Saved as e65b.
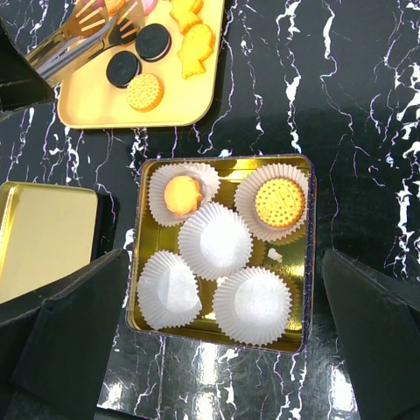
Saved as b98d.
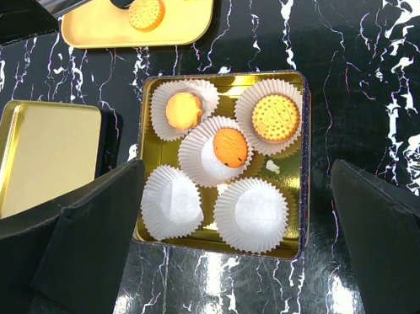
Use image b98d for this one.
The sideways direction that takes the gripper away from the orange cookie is left.
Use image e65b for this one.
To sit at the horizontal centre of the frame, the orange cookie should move left.
